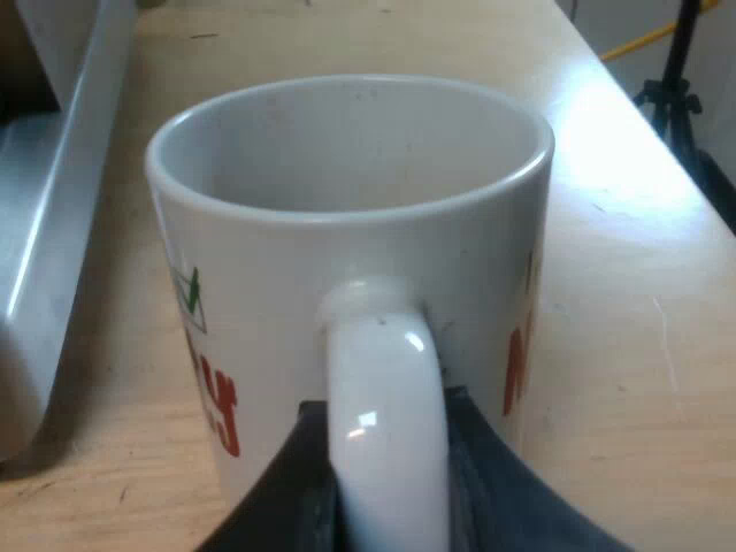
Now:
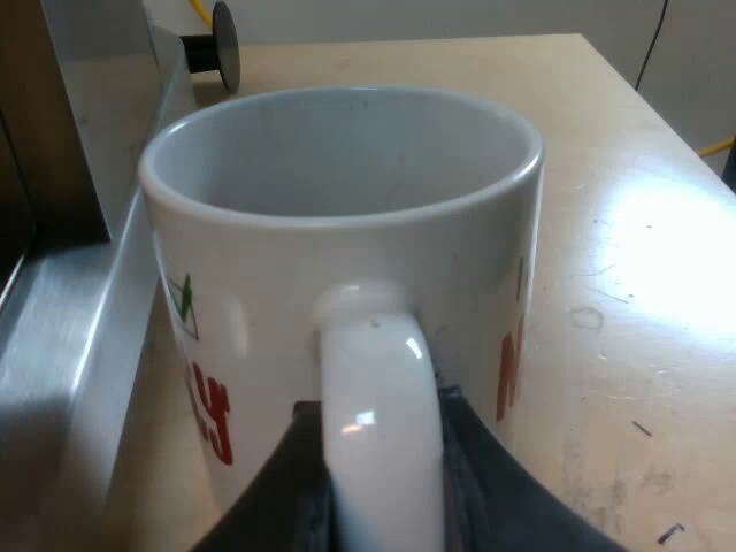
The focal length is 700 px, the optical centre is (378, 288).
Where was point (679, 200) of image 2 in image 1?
[560, 85]
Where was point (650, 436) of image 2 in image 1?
hidden
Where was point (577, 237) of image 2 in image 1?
hidden
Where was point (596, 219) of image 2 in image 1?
hidden
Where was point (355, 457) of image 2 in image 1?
moved
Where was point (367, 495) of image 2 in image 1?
moved
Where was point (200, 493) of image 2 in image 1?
[153, 313]
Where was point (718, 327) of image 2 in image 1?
[567, 183]
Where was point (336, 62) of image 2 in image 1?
out of view
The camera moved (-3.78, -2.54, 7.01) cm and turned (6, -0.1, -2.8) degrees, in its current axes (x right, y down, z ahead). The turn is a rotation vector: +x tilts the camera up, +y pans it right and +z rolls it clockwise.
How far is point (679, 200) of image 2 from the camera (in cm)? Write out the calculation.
Same point in image 1: (560, 85)
Lens distortion: small
With the camera's turn undone = (560, 85) rotated by (-6, 0.1, 2.8) degrees = (565, 171)
Parallax in x = 565 - 679 = -114 px
Pixels from centre = 565 - 378 = 187 px
Depth = (focal length * move right - pixels from centre * move ahead) / parallax = (700 * (-3.78) - 187 * 7.01) / (-114) = (-2646 - 1310.87) / (-114) = -3956.87 / (-114) = 34.7 cm
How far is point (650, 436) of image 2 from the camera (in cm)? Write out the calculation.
Same point in image 1: hidden, so can't triangulate
Depth: about 22.9 cm
